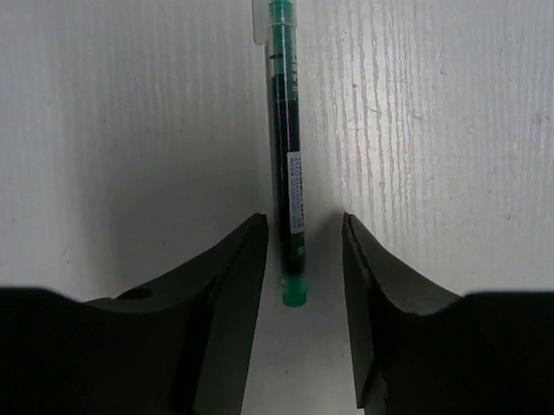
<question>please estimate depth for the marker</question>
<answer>13.6 cm.</answer>
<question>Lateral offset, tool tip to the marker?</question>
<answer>0.9 cm left.</answer>
